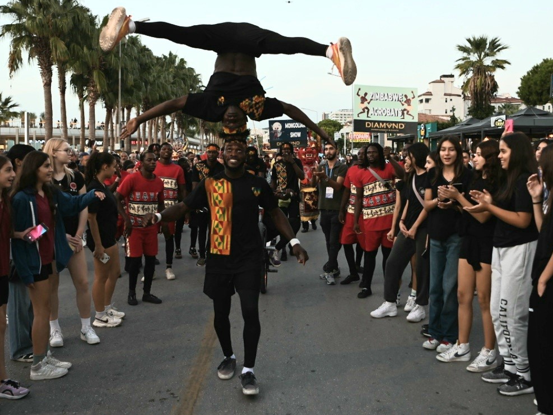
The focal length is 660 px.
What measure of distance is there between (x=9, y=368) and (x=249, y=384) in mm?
2289

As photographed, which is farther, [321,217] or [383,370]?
[321,217]

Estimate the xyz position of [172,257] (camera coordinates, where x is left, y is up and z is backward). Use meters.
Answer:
(1.66, -0.79, -10.61)

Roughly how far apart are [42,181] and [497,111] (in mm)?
72868

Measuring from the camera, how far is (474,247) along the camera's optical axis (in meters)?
5.52

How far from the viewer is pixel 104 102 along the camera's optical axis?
4784 cm

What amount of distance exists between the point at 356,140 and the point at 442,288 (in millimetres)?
27074

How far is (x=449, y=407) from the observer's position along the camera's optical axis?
4790mm

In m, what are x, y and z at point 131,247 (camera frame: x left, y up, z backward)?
(1.80, -0.49, -8.28)

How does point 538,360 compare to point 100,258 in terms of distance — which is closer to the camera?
point 538,360

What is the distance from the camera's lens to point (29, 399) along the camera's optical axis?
5.11m

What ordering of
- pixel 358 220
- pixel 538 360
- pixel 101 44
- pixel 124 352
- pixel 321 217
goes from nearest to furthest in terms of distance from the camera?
pixel 538 360
pixel 101 44
pixel 124 352
pixel 358 220
pixel 321 217

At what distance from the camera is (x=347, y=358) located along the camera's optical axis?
597 centimetres

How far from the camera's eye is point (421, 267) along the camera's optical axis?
7.22 m

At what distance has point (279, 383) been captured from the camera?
537 cm

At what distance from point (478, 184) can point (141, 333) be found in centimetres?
375

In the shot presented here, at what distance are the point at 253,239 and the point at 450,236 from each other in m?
1.99

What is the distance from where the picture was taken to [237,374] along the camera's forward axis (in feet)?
18.3

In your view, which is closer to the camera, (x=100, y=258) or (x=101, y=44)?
(x=101, y=44)

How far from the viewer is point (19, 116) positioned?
75.7 metres

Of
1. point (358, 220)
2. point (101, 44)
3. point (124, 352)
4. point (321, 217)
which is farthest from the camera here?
point (321, 217)

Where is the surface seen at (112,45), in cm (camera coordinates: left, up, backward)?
(126, 125, -508)

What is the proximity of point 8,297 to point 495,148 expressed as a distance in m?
4.28
